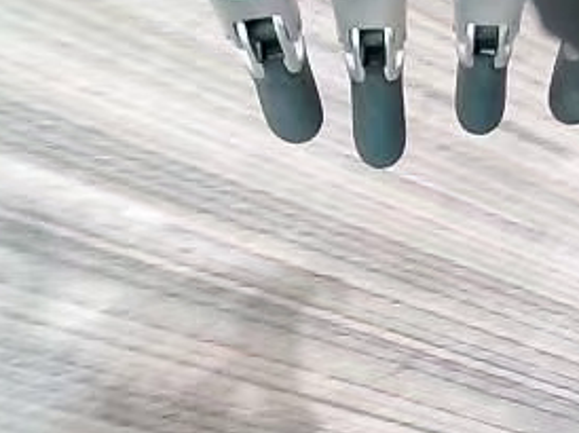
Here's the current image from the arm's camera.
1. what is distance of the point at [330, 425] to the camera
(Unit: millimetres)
391 millimetres
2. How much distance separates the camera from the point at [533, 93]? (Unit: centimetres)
47.5 centimetres
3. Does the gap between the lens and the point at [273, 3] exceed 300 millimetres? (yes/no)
no
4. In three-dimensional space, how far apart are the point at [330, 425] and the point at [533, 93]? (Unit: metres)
0.291 metres
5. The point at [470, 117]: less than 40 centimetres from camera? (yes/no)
yes
